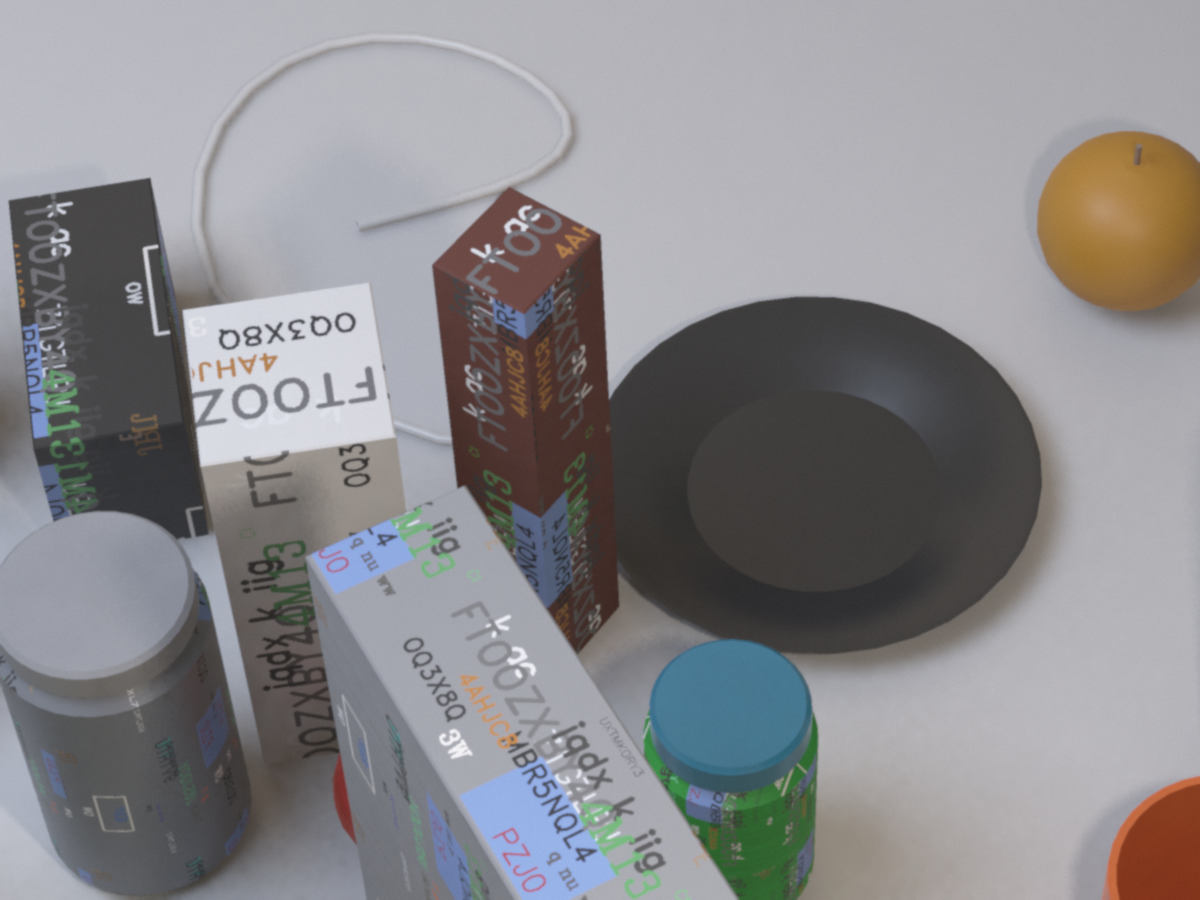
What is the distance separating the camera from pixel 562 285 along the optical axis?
1.081 metres

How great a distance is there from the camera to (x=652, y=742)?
1.115 m

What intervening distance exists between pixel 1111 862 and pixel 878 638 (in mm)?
170

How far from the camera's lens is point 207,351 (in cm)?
110.4

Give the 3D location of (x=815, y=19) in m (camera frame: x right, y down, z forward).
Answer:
(0.097, -0.195, 1.456)

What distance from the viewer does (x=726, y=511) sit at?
1.282 m

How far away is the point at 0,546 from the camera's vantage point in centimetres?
128.8

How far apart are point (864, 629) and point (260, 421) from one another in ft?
0.893

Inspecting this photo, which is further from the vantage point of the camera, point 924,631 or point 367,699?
point 924,631

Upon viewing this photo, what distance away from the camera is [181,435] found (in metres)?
1.236

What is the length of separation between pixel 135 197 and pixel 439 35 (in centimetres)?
21.1

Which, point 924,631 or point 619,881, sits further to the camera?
point 924,631

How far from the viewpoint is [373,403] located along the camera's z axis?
3.568ft

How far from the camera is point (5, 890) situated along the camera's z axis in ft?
3.904

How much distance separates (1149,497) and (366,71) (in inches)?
16.08

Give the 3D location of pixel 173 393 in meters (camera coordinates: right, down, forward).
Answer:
(-0.164, -0.022, 1.240)

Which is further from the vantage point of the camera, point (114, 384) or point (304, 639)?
point (114, 384)

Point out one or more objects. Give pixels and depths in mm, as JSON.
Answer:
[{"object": "plate", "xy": [819, 474], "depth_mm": 1291}, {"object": "box", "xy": [105, 357], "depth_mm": 1252}]
